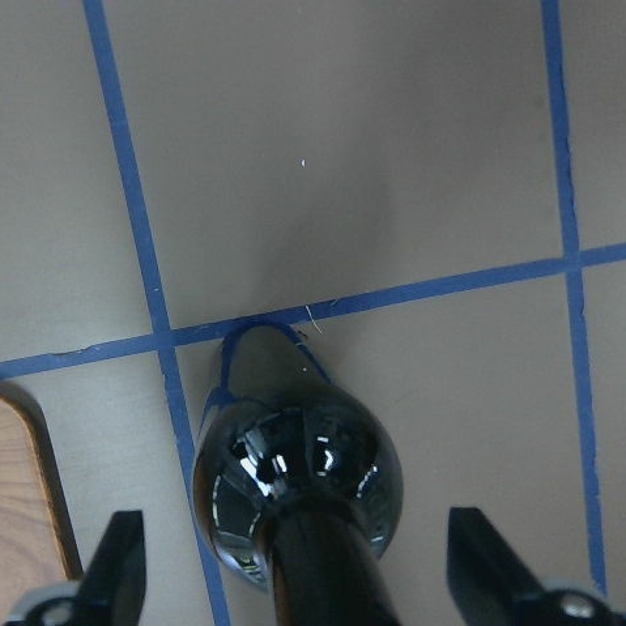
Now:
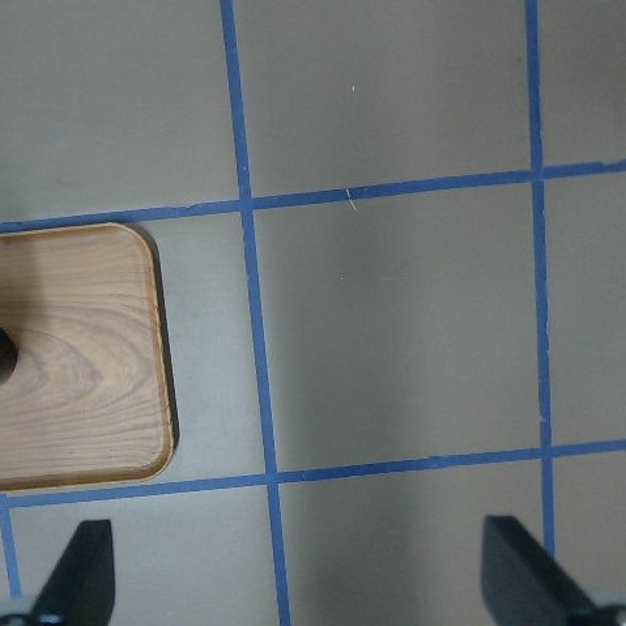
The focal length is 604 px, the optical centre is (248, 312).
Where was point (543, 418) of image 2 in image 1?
[596, 583]
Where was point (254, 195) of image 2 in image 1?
[174, 326]
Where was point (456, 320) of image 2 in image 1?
[473, 469]
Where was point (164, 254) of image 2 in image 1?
[52, 419]
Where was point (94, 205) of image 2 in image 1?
out of view
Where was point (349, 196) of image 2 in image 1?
[311, 316]
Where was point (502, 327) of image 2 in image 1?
[536, 472]
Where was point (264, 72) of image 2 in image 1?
[170, 150]
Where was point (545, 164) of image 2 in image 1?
[583, 246]
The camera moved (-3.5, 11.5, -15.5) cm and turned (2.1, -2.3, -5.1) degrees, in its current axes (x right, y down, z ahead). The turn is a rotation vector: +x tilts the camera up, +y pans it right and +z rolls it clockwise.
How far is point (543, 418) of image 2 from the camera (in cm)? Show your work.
Match in image 1: (596, 583)
Lens distortion: small
Corrected for the turn = (596, 583) rotated by (-2.1, 2.3, 5.1) degrees = (608, 649)
Parallax in y = 649 - 418 = 231 px
Pixels from centre = 649 - 312 = 337 px
Depth = (focal length * move down - pixels from centre * move ahead) / parallax = (604 * 11.5 - 337 * (-15.5)) / 231 = (6946 - (-5223.5)) / 231 = 12169.5 / 231 = 52.7 cm
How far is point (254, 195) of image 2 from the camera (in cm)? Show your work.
Match in image 1: (174, 326)
Lens distortion: small
Corrected for the turn = (174, 326) rotated by (-2.1, 2.3, 5.1) degrees = (196, 343)
Parallax in y = 343 - 195 = 148 px
Pixels from centre = 343 - 312 = 31 px
Depth = (focal length * move down - pixels from centre * move ahead) / parallax = (604 * 11.5 - 31 * (-15.5)) / 148 = (6946 - (-480.5)) / 148 = 7426.5 / 148 = 50.2 cm
